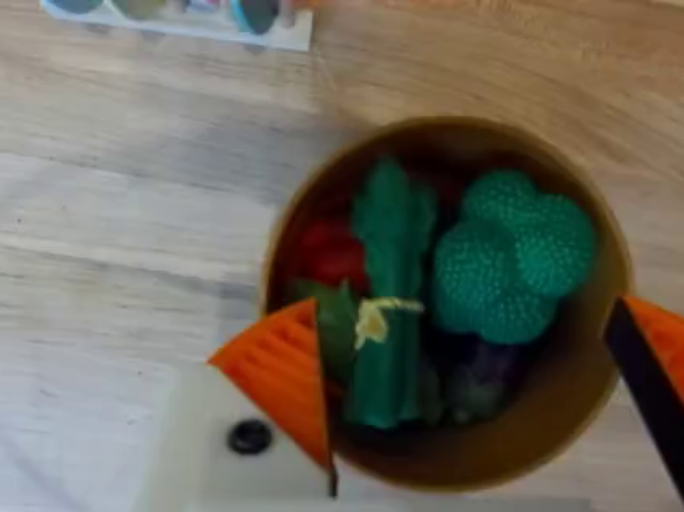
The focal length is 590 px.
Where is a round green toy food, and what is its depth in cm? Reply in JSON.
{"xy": [514, 256], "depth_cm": 21.1}
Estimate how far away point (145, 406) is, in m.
0.305
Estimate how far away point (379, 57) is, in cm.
30.1
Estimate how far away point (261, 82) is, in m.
0.297
